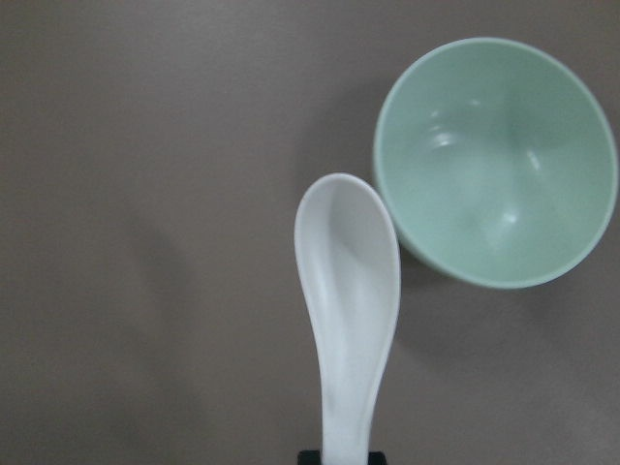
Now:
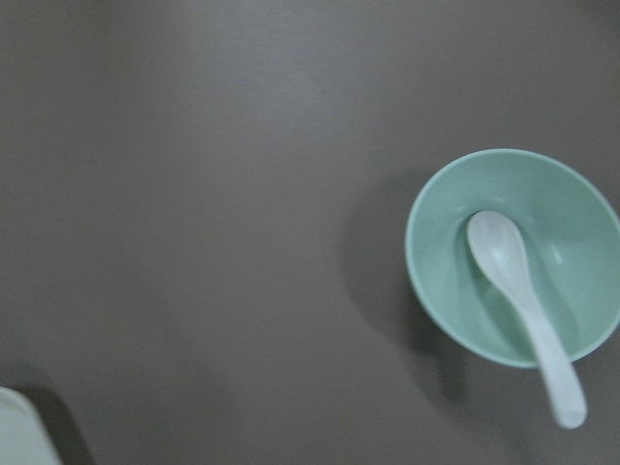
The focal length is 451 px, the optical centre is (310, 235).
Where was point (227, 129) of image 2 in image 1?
[150, 34]
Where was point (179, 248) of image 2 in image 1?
[102, 181]
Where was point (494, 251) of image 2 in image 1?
[469, 166]
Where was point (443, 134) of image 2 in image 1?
[405, 36]
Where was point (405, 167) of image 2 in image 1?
[365, 75]
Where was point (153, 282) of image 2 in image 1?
[72, 223]
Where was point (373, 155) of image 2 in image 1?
[328, 62]
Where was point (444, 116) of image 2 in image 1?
[404, 16]
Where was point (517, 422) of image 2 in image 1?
[501, 346]
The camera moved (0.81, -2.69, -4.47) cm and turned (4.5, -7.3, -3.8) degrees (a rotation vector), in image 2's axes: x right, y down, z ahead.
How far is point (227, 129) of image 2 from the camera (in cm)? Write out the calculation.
In image 1: (150, 34)
Lens distortion: small
Without the rotation = (150, 34) rotated by (-4.5, 7.3, 3.8) degrees = (228, 73)
Disparity in y = 73 − 129 = -56 px
Pixels from centre = 73 − 235 = -162 px
Depth = (focal length × move down − pixels from centre × move ahead) ÷ disparity = (451 × (-2.69) − (-162) × (-4.47)) ÷ (-56) = (-1213.19 − 724.14) ÷ (-56) = -1937.33 ÷ (-56) = 34.6 cm
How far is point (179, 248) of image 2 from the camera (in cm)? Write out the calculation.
In image 1: (102, 181)
Lens distortion: small
Without the rotation = (102, 181) rotated by (-4.5, 7.3, 3.8) degrees = (172, 207)
Disparity in y = 207 − 248 = -41 px
Pixels from centre = 207 − 235 = -28 px
Depth = (focal length × move down − pixels from centre × move ahead) ÷ disparity = (451 × (-2.69) − (-28) × (-4.47)) ÷ (-41) = (-1213.19 − 125.16) ÷ (-41) = -1338.35 ÷ (-41) = 32.6 cm
